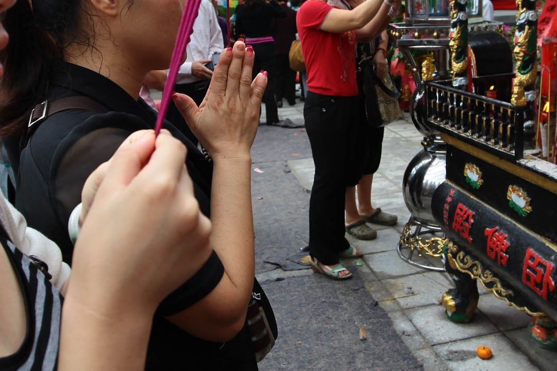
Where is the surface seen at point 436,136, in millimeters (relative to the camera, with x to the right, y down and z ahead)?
(1026, -321, 4157)

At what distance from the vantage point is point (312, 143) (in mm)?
4314

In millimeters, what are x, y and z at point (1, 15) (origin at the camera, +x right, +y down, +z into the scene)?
(-661, -410, 1544)

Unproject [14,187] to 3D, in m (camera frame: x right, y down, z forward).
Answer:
(-0.96, 0.00, 2.40)

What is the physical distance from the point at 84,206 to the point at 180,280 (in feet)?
0.88

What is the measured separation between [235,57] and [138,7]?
0.23 metres

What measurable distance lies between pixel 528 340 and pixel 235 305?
110 inches

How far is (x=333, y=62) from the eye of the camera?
4124 millimetres

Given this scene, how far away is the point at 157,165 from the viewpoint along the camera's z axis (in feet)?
2.49

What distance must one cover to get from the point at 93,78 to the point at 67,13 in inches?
6.5

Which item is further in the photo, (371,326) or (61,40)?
(371,326)

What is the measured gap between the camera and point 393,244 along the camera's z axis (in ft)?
16.0

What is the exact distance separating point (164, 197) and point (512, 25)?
911 centimetres

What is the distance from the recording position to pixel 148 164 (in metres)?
0.77

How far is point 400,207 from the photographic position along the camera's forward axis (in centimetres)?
560

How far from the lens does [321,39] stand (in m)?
4.11

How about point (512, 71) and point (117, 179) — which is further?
point (512, 71)

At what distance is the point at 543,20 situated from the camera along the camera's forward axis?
3881 mm

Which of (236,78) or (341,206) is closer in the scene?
(236,78)

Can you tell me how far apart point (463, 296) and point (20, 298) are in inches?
122

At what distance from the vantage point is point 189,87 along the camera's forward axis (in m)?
5.14

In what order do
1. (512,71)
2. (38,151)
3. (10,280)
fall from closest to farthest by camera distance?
1. (10,280)
2. (38,151)
3. (512,71)

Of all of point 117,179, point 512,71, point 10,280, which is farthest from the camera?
point 512,71
